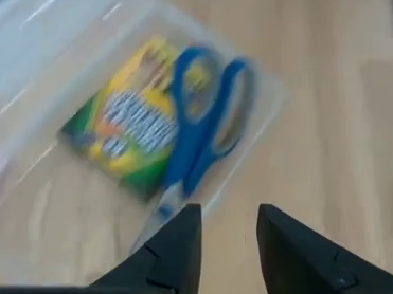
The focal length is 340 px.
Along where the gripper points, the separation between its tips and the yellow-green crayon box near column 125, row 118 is 13.6 cm.
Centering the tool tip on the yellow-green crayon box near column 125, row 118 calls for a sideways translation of 6.1 cm to the left.
